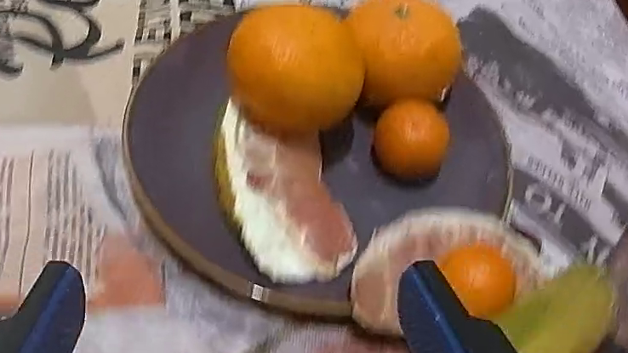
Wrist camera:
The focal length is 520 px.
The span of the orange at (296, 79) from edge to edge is 6.2 centimetres.
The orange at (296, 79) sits 21.7 centimetres from the camera.
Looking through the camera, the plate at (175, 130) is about 25.0 centimetres away.
